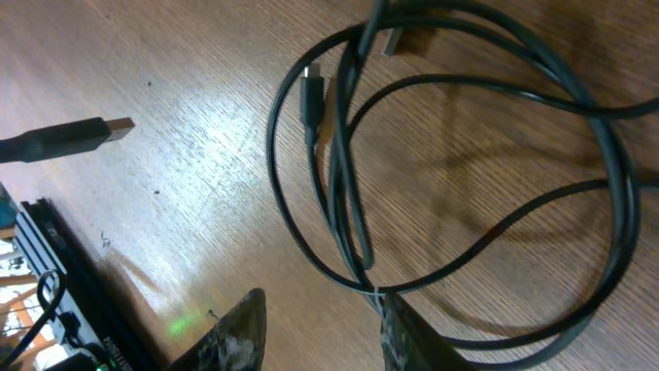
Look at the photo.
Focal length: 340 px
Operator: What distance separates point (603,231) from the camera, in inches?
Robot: 5.0 inches
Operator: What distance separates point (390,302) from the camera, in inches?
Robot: 3.3 inches
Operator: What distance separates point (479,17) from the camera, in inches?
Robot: 5.2 inches
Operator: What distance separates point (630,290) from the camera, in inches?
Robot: 4.9 inches
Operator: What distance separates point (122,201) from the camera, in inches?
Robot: 11.3 inches
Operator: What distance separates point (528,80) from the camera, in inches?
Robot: 5.2 inches
